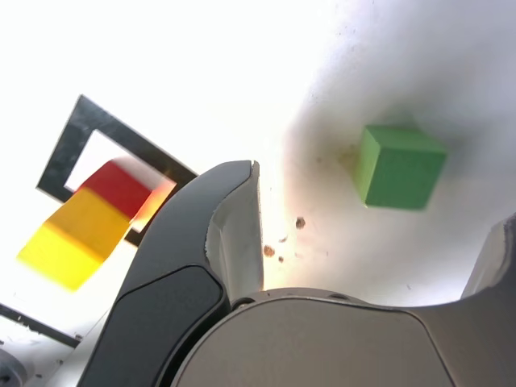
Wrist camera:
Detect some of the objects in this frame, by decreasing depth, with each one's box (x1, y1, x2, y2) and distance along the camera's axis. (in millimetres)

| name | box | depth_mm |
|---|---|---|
| red block | [81, 161, 152, 218] | 223 |
| green cube | [354, 126, 447, 210] | 180 |
| yellow block | [18, 188, 130, 290] | 177 |

